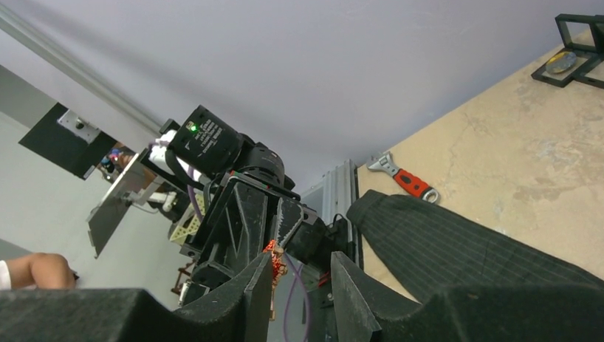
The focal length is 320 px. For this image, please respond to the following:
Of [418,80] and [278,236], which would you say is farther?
[418,80]

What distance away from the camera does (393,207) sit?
64.7 centimetres

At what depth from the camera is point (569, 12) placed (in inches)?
22.60

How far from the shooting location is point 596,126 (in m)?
0.456

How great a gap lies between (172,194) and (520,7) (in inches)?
67.02

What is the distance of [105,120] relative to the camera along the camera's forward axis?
97.8 centimetres

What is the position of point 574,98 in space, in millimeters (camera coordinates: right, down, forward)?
(440, -116, 504)

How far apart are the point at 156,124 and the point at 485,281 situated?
820mm

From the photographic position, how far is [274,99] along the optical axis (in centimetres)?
76.4

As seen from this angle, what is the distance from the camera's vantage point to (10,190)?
7.875ft

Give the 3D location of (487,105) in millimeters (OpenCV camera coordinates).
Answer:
(373, -130, 634)

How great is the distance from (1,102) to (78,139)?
6.845 feet

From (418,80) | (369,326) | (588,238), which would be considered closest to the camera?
(369,326)

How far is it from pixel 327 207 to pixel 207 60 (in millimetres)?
451

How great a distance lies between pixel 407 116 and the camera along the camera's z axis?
29.67 inches

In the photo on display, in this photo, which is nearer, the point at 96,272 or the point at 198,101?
the point at 198,101

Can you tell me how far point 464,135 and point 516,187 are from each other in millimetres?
174

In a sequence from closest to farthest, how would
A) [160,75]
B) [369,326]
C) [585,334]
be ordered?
[585,334] → [369,326] → [160,75]

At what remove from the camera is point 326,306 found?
616mm

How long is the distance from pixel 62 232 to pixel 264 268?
306.9 centimetres

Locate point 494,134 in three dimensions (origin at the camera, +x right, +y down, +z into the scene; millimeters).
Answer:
(353, -66, 578)

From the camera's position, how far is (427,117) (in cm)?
74.8
